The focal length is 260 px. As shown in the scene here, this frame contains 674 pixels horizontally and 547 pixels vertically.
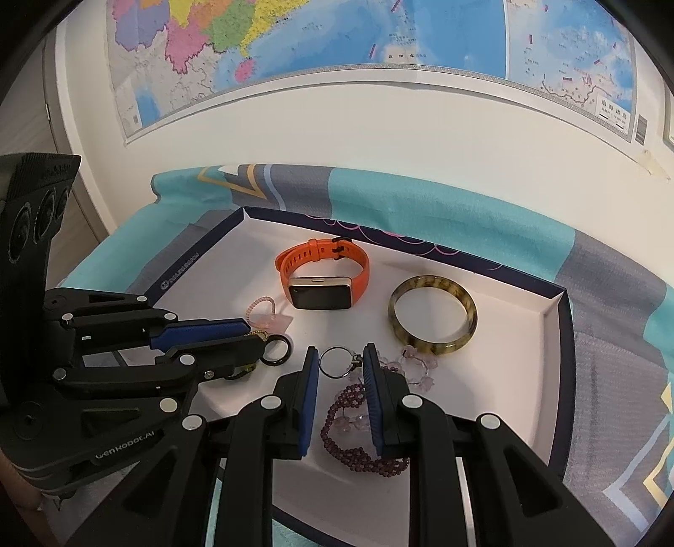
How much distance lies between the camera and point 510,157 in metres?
0.17

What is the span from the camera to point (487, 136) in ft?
0.54

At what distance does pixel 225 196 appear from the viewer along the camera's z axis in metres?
0.34

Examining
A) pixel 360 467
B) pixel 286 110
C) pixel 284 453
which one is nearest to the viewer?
pixel 284 453

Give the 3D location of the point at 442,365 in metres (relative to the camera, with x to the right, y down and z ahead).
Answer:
(0.063, 0.046, 0.144)

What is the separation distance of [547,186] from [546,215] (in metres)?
0.03

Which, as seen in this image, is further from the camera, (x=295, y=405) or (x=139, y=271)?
(x=139, y=271)

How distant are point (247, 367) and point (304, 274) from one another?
0.288 feet

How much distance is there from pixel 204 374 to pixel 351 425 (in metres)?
0.08

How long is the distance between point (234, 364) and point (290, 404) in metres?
0.05

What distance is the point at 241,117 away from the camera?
26.0cm

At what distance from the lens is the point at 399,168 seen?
0.23 metres

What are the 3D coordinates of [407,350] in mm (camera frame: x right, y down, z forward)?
(41, 35, 146)

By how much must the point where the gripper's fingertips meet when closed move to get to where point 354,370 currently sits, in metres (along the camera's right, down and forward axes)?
(0.008, 0.011, 0.017)

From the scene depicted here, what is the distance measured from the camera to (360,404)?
0.408 feet

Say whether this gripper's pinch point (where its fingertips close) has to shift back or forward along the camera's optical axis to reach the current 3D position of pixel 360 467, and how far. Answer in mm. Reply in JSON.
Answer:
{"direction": "back", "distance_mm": 21}

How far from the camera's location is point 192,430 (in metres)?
0.06

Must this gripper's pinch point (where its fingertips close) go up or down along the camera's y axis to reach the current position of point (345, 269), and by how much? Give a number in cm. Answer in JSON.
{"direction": "up", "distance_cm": 5.3}

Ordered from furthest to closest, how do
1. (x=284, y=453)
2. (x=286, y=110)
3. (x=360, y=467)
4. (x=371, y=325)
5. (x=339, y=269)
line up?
(x=286, y=110), (x=339, y=269), (x=371, y=325), (x=360, y=467), (x=284, y=453)

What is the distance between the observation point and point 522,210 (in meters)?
0.18

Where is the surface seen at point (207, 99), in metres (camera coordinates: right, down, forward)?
(-0.187, -0.271, 0.256)

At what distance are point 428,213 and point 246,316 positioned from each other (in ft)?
0.59

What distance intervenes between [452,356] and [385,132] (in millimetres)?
203

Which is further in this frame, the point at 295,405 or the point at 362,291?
the point at 362,291

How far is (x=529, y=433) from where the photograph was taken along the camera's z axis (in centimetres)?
10.3

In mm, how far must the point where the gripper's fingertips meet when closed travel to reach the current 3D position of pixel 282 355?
48

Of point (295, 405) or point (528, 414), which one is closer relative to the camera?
point (295, 405)
